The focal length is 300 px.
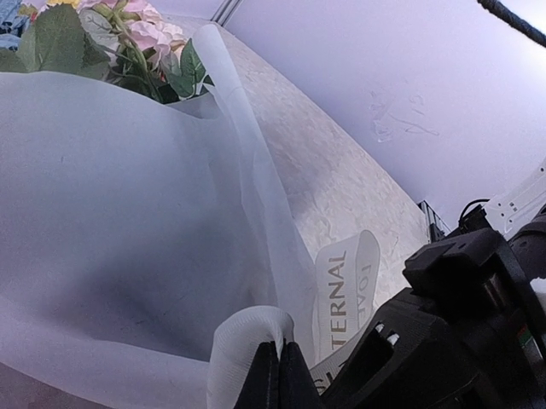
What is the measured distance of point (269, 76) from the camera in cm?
58.9

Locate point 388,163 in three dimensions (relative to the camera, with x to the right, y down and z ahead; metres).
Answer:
(0.292, -0.107, 0.726)

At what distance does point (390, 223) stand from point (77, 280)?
0.462m

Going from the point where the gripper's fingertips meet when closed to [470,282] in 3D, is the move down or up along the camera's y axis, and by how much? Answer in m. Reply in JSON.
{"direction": "up", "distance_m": 0.028}

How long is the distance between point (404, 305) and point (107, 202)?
128 millimetres

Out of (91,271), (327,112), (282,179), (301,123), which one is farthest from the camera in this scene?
(327,112)

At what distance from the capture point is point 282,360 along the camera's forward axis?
0.260ft

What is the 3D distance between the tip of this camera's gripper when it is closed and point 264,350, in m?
0.013

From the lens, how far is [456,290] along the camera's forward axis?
0.268 feet

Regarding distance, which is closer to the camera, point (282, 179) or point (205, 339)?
point (205, 339)

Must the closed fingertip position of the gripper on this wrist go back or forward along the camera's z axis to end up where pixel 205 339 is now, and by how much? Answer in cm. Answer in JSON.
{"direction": "forward", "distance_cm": 5.0}

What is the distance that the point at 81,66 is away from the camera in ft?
0.374

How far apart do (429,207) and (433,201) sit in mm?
22

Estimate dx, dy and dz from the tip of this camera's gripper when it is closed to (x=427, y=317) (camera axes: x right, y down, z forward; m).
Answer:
(0.044, -0.018, -0.018)

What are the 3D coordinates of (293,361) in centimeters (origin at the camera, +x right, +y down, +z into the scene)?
(0.5, 4.4, 7.8)

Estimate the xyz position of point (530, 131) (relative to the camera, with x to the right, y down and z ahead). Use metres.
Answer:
(0.625, -0.179, 0.532)

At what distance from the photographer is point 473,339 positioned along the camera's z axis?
0.221 feet

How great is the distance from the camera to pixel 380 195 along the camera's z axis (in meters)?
0.529

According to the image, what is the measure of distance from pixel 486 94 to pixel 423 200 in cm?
32.2

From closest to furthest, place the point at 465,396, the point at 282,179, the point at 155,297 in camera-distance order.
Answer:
the point at 465,396 → the point at 155,297 → the point at 282,179

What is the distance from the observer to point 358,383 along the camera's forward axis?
9.4 cm

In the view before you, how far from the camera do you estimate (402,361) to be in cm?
7.3

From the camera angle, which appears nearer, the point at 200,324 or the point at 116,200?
the point at 116,200

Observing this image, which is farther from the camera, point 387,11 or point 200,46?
point 387,11

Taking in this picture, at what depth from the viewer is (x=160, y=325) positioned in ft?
0.426

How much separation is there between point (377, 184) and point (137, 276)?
0.514 meters

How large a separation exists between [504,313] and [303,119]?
0.502 meters
